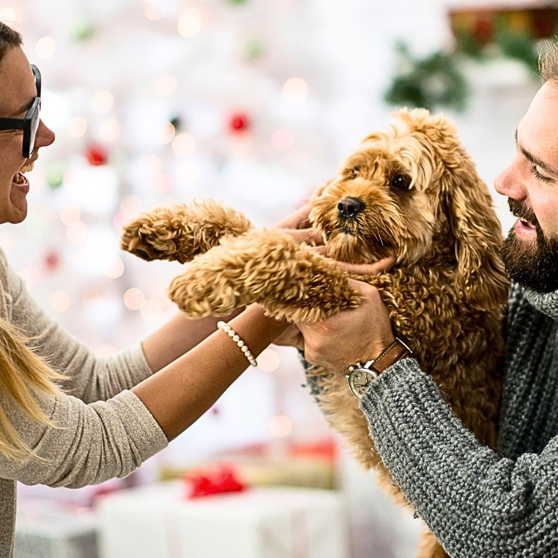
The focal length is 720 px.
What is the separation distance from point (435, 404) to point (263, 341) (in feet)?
1.08

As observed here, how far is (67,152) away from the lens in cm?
408

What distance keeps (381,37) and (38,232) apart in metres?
2.21

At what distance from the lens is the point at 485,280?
1.40m

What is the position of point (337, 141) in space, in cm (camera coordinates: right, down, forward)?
(30, -69, 362)

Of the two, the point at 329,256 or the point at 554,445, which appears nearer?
the point at 554,445

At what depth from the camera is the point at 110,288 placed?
4.11 meters

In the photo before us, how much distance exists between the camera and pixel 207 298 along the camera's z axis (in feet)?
3.90

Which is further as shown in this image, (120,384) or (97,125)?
(97,125)

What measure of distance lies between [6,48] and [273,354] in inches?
104

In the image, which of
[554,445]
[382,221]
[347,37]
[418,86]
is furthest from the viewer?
[347,37]

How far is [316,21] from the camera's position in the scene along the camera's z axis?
362 centimetres

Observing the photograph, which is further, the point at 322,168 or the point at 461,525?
the point at 322,168

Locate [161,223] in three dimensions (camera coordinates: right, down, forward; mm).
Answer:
(-239, -112, 1463)

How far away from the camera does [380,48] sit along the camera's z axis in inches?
133

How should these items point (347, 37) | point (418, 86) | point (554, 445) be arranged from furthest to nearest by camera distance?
point (347, 37)
point (418, 86)
point (554, 445)

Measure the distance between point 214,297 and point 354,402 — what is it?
41 cm

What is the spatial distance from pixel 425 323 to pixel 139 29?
3.14 metres

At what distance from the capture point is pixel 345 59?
353cm

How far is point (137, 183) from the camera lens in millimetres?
4035

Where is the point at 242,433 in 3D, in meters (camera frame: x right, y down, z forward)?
(-0.20, 0.83, 3.88)

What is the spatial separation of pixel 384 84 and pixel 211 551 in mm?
2169

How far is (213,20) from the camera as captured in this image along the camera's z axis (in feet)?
12.4
